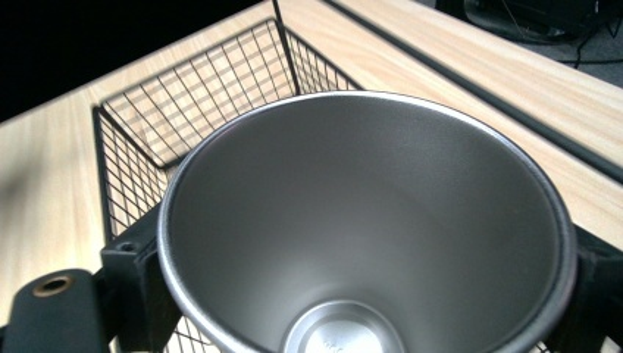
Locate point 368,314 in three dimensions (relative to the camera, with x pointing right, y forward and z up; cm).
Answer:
(2.3, 12.7, -5.5)

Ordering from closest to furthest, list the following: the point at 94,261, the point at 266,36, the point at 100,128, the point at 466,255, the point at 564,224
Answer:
the point at 564,224 < the point at 466,255 < the point at 100,128 < the point at 94,261 < the point at 266,36

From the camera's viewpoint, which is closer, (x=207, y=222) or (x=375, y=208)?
(x=207, y=222)

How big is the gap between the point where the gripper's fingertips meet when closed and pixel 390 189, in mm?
19

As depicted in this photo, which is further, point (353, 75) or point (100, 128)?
point (353, 75)

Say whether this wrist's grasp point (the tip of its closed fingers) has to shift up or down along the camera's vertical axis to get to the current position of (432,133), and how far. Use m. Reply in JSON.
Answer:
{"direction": "up", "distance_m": 0.019}

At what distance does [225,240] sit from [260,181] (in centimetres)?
2.0

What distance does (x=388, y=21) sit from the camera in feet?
1.17

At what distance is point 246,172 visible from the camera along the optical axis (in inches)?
3.64

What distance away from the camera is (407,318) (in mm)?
112

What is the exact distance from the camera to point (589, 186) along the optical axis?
0.640 ft

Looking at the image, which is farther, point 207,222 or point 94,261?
point 94,261

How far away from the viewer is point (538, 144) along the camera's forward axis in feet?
0.72

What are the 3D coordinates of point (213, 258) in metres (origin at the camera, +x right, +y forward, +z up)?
(-0.025, 0.083, -0.021)

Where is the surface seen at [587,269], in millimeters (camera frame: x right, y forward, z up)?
(52, 60, -18)

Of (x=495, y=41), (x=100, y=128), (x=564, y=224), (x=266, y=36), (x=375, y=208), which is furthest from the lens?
(x=266, y=36)

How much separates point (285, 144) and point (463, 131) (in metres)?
0.05

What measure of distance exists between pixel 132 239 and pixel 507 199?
0.285ft

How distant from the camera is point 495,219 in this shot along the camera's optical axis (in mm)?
81

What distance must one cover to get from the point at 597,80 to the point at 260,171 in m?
0.29

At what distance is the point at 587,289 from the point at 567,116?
0.22 metres

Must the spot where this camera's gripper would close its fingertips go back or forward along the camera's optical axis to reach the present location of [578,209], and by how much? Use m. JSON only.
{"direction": "forward", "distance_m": 0.076}

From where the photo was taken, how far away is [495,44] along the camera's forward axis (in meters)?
0.29

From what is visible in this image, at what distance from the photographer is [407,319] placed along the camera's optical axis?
4.42 inches

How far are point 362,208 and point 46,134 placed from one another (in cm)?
40.7

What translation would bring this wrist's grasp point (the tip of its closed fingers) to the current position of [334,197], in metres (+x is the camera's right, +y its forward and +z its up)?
(-0.001, -0.001, -0.001)

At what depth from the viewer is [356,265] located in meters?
0.12
